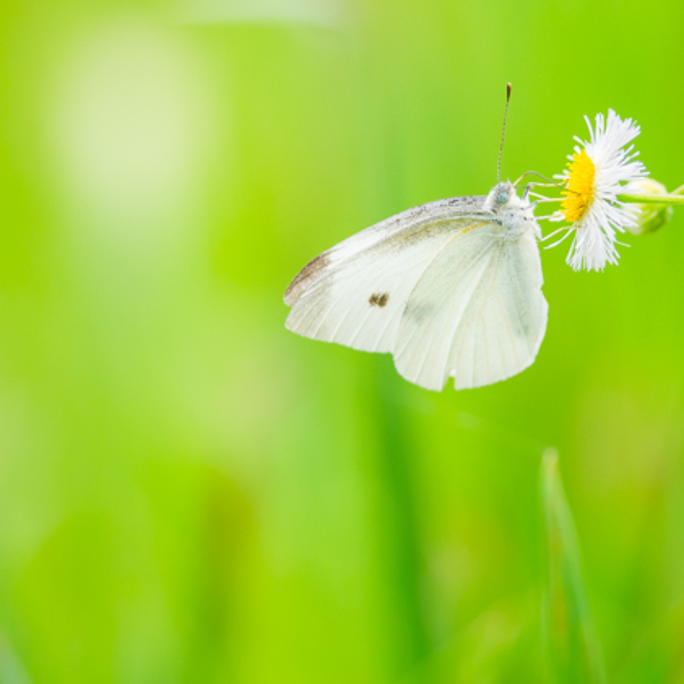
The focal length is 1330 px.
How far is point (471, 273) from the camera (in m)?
0.17
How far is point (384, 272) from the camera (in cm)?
17.4
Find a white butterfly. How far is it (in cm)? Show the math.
Pixel: (432, 290)
Edge pixels: (290, 306), (540, 275)
Size in pixels = √((540 - 290)² + (306 - 275)²) = 252 px
Real size ≈ 3.1 cm
Distance = focal length × real size / size in pixels = 1330 × 3.1 / 252 = 16.4 cm
